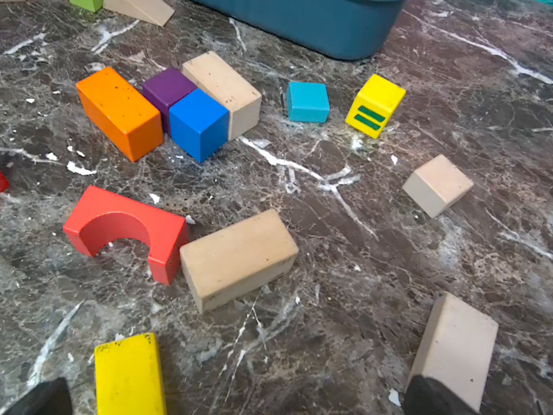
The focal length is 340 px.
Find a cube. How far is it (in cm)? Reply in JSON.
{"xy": [167, 87], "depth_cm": 24.6}
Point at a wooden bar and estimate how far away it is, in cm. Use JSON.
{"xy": [237, 258], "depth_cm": 18.3}
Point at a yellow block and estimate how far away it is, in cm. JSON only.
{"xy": [132, 414], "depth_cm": 15.7}
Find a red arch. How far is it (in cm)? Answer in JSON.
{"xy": [126, 228], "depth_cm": 20.4}
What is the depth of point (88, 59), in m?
0.298
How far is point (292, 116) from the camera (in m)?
0.274
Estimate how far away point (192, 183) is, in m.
0.242
